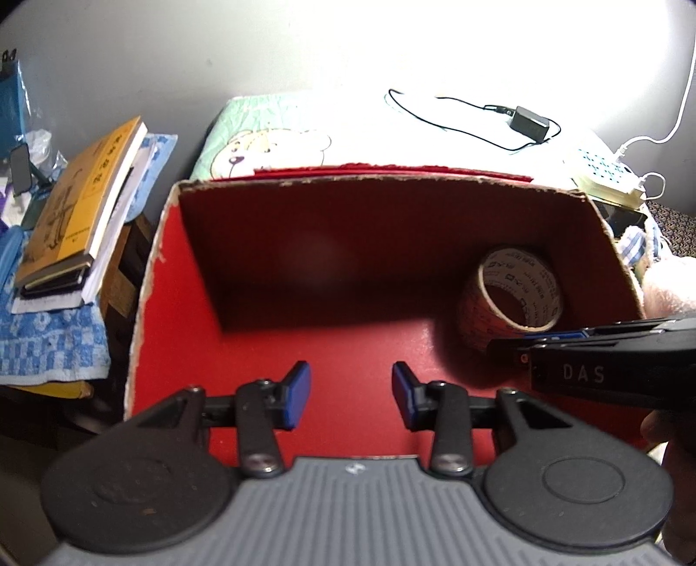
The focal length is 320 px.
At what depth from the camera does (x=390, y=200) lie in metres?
0.200

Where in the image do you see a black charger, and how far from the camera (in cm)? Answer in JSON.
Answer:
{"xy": [528, 123], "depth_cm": 45.1}

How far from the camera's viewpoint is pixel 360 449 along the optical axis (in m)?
0.223

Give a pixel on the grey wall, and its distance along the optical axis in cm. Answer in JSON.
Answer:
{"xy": [130, 57], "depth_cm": 33.5}

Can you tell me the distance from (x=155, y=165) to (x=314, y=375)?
1.317ft

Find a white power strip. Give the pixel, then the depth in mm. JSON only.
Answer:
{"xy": [602, 173], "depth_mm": 395}

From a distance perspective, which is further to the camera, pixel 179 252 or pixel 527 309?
pixel 527 309

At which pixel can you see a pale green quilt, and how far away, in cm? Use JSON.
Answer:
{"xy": [270, 144], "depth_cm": 39.5}

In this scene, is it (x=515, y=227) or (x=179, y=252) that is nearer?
(x=179, y=252)

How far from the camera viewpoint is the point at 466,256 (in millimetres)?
264

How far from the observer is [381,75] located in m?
0.466

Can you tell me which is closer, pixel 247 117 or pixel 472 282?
pixel 472 282

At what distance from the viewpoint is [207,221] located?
0.190 metres

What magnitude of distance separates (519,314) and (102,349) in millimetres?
432

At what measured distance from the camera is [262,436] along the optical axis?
0.231 feet

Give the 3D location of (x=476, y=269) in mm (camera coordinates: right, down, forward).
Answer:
(93, -16, 245)

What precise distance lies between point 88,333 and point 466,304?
0.380 m

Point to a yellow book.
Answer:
[78,204]

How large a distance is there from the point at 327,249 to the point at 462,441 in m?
0.185

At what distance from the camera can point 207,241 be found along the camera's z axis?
205 millimetres

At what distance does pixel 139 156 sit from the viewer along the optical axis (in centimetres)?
38.8

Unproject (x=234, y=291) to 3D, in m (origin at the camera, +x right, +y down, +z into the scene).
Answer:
(-0.107, 0.002, 0.266)

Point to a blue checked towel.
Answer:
(47, 343)
